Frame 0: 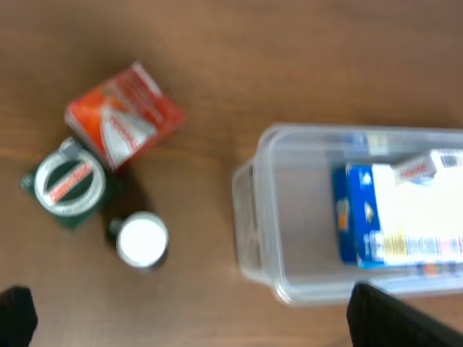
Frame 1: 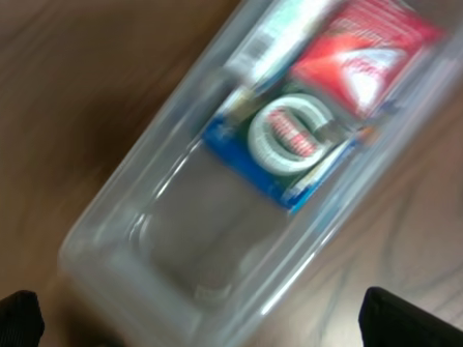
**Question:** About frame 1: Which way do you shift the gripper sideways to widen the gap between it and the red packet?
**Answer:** left

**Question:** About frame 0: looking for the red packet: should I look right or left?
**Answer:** left

